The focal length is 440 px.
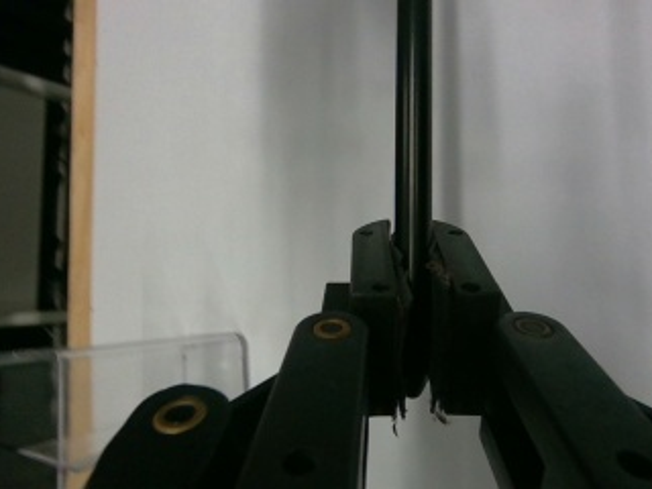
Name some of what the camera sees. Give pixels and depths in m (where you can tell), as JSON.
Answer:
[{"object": "clear box", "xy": [96, 396]}, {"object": "brush handle", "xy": [414, 123], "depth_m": 0.096}]

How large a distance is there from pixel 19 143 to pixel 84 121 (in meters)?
1.50

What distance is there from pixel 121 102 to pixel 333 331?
0.34 m

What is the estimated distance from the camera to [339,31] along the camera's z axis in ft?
0.68

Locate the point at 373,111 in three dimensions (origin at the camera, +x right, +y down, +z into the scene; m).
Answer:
(0.021, -0.058, 0.192)

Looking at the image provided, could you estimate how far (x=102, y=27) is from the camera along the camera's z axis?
38.0 centimetres

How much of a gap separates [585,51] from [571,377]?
125 mm

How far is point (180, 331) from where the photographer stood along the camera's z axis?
10.91 inches

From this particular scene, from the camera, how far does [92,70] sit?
0.41 meters

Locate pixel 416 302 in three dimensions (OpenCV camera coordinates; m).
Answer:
(0.019, 0.012, 0.091)

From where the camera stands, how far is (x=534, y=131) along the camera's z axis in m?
0.15

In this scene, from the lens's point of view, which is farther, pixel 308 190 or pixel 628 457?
pixel 308 190

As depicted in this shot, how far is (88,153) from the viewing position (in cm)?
42.0

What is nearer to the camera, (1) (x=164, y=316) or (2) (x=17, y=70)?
(1) (x=164, y=316)

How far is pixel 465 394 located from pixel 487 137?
10.8 cm

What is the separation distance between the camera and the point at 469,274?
81mm

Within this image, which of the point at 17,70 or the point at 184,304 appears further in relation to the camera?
the point at 17,70

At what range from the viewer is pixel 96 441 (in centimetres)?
17.4
